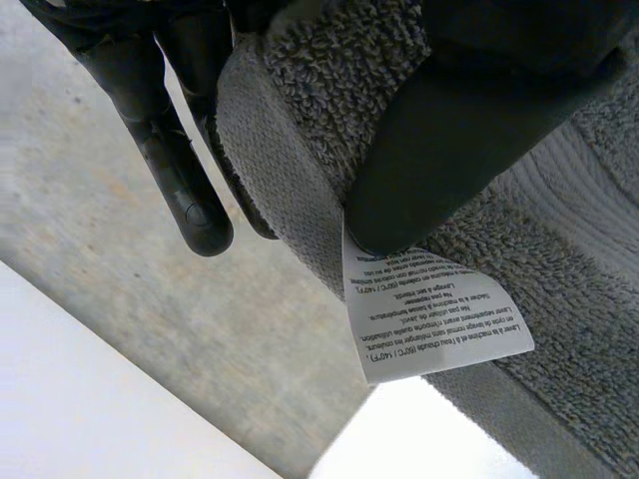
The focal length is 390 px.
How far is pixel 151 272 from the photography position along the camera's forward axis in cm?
69.6

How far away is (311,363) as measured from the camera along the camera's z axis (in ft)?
2.37

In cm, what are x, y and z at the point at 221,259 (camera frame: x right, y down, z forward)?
(-17.9, 3.1, 70.7)

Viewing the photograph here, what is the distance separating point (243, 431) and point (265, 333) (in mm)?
183

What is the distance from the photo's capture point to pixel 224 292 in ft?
2.32

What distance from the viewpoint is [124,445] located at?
0.58 meters

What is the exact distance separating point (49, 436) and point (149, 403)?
14.2 centimetres

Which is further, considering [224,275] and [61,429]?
[224,275]

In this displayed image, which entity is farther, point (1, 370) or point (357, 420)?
point (357, 420)

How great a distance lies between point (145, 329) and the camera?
69.5cm

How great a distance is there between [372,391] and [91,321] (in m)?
0.52

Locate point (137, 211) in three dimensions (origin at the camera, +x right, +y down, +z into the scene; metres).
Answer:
(-0.325, -0.057, 0.693)

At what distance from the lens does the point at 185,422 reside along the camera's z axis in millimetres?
658

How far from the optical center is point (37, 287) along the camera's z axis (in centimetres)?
67.4

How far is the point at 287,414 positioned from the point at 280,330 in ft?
0.51

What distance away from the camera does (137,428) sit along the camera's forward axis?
0.61m

